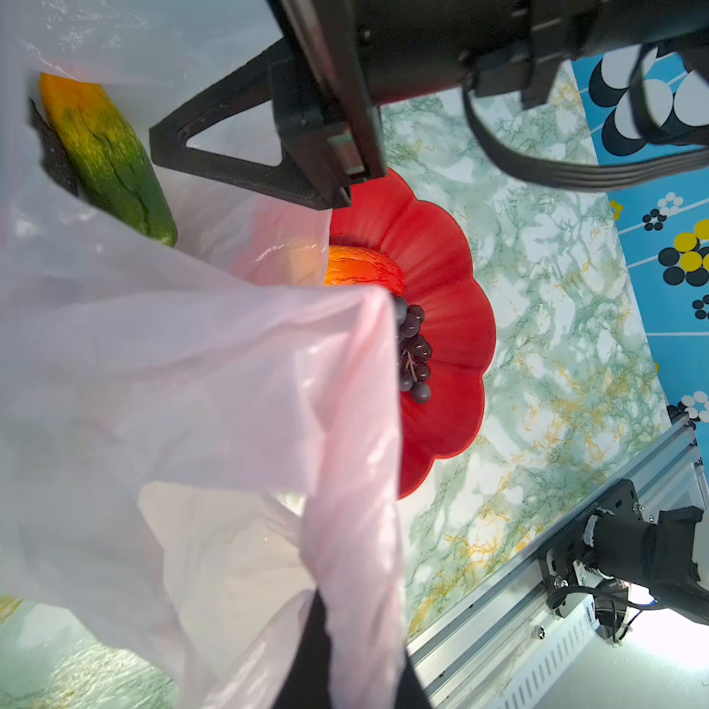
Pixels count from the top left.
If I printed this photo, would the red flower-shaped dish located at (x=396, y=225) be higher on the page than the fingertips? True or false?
True

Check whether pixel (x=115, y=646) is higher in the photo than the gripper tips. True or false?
False

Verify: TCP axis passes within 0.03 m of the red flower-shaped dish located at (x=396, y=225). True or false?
False

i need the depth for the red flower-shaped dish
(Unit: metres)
0.369

